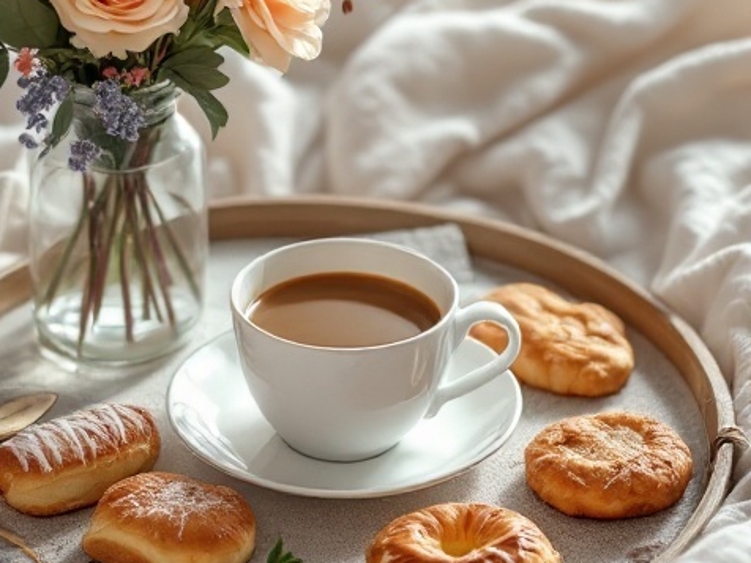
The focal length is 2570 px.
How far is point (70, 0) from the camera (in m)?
1.109
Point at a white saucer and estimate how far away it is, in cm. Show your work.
Pixel: (291, 472)
Opposite edges: (171, 423), (507, 437)
Size in pixels = √((507 − 171)² + (437 − 423)²) = 336 px
True size ≈ 15.5 cm
Depth = focal length × true size / size in pixels = 2570 × 15.5 / 336 = 118.6 cm
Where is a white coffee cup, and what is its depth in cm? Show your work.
Pixel: (363, 374)
Opposite edges: (240, 361), (518, 344)
Size in pixels = √((518 − 240)² + (361 − 344)²) = 279 px
True size ≈ 12.4 cm
Depth = focal length × true size / size in pixels = 2570 × 12.4 / 279 = 114.2 cm
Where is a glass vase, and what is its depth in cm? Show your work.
Pixel: (119, 235)
Opposite edges: (103, 361), (136, 93)
Size in pixels = √((136 − 103)² + (361 − 93)²) = 270 px
True size ≈ 13.3 cm
Depth = focal length × true size / size in pixels = 2570 × 13.3 / 270 = 126.6 cm
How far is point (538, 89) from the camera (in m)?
1.511
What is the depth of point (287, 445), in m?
1.181
